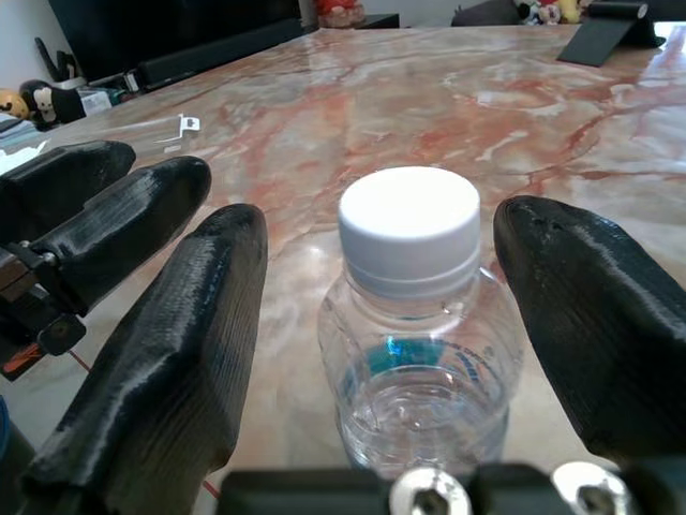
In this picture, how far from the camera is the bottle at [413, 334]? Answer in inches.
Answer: Roughly 3.7 inches.
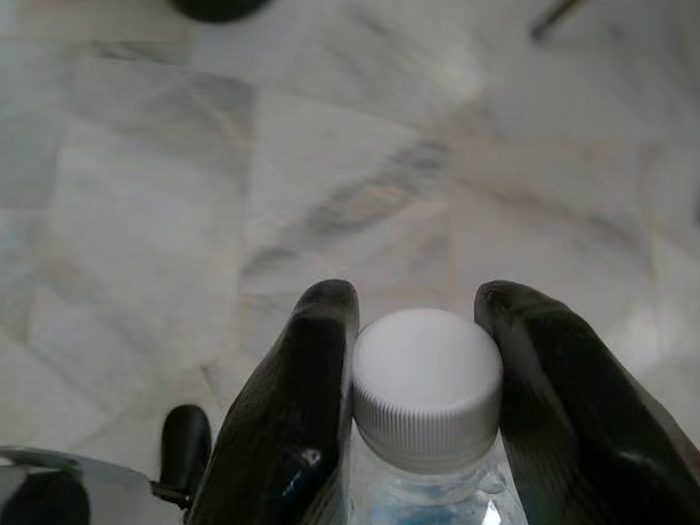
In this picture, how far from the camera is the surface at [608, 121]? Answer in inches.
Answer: Roughly 33.2 inches.
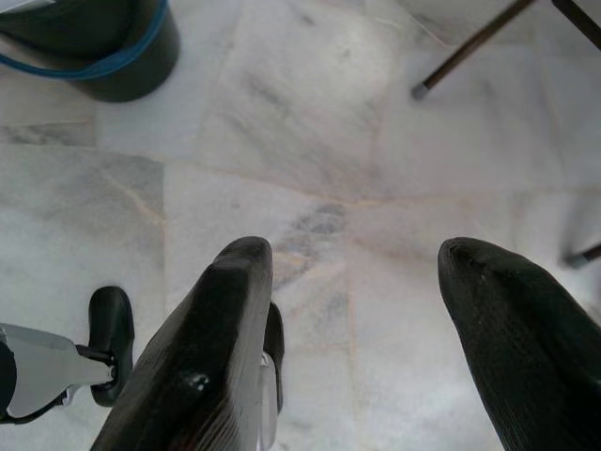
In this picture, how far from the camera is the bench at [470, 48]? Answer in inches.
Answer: Roughly 26.8 inches.
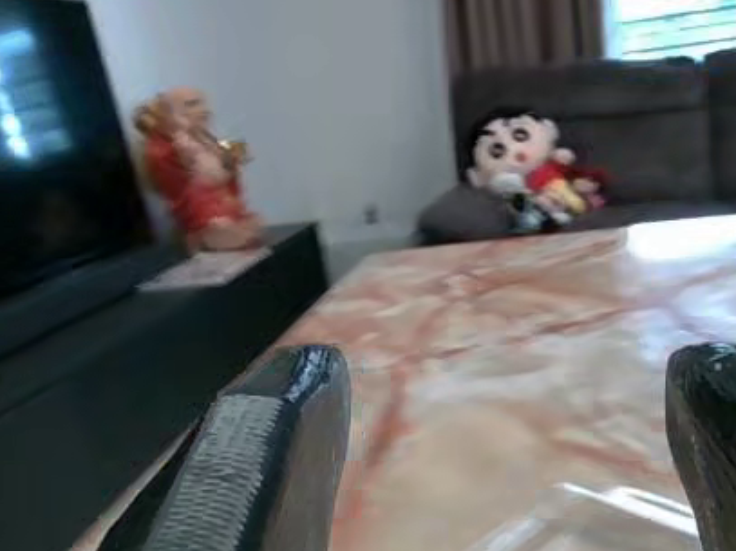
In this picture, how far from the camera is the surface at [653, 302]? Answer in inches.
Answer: Roughly 25.0 inches.
